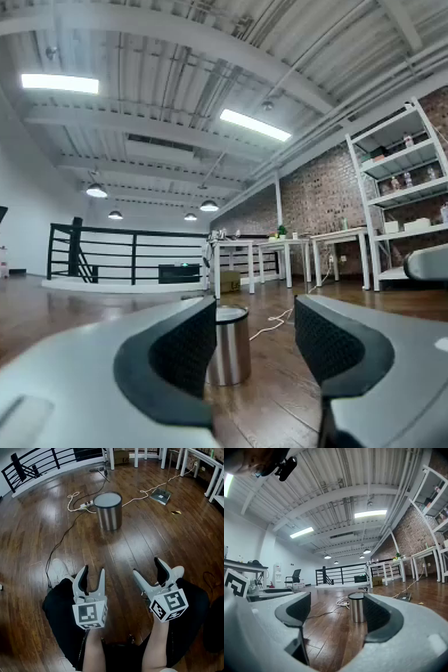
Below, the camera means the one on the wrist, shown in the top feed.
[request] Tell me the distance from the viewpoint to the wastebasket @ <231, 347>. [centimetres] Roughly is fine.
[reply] That's 58 centimetres.
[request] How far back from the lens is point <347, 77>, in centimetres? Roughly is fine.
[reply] The depth is 164 centimetres.
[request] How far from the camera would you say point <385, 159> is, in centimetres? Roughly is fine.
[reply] Around 130 centimetres.
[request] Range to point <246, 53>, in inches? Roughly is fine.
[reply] It's about 55 inches away.
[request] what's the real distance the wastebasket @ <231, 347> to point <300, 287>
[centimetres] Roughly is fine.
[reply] My estimate is 215 centimetres.
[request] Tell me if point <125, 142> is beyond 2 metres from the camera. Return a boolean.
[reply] True
